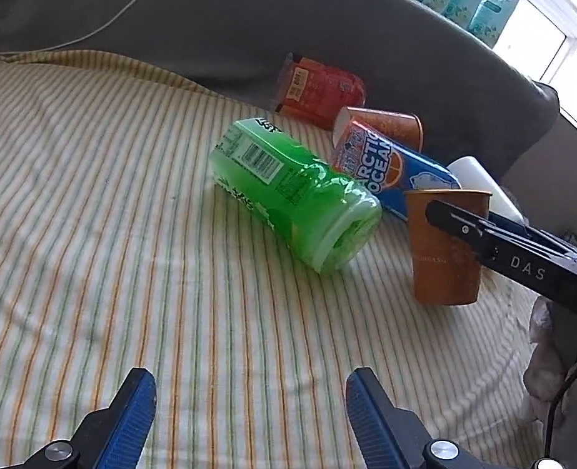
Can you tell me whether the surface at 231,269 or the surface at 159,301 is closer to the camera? That's the surface at 159,301.
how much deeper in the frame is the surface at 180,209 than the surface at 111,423 Roughly 19.3 centimetres.
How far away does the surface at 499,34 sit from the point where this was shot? About 58.4 centimetres from the camera.
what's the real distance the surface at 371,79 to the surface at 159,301 Looks like 41.1 centimetres.
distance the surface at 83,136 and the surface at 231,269 ~17.8 centimetres
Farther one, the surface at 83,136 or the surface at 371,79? The surface at 371,79 sits farther back.
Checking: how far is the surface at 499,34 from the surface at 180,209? Just about 68.6 centimetres.
